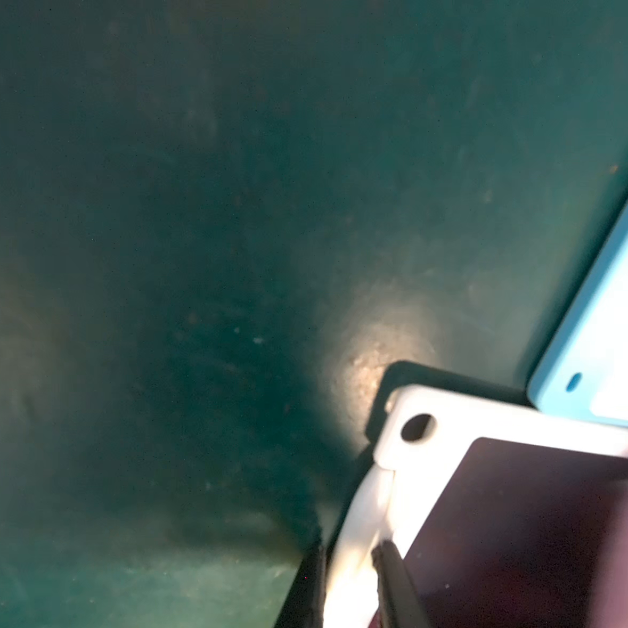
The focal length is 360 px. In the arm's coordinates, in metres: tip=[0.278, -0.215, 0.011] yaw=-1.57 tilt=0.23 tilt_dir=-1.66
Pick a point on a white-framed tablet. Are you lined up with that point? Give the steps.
White-framed tablet: pixel (622, 320)
Going straight down, the gripper lands at: (355, 524)
Error right in the picture ≈ 0.059 m
Error up in the picture ≈ 0.053 m
Picture right, in the arm's axes = (cos(yaw), sin(yaw)) = (cos(-1.57), sin(-1.57)) = (0.001, -1.000)
Picture up, in the arm's axes = (-sin(yaw), cos(yaw)) = (1.000, 0.001)
Move = error right × picture right + error up × picture up = 0.059 × (0.001, -1.000) + 0.053 × (1.000, 0.001) = (0.053, -0.059) m
Target = tip + move = (0.278, -0.215) + (0.053, -0.059) = (0.331, -0.274) m
Length of the move = √(0.053² + (-0.059)²) = 0.079 m
Lined up (within 0.02 m)? 0.079 ≥ 0.02, so no
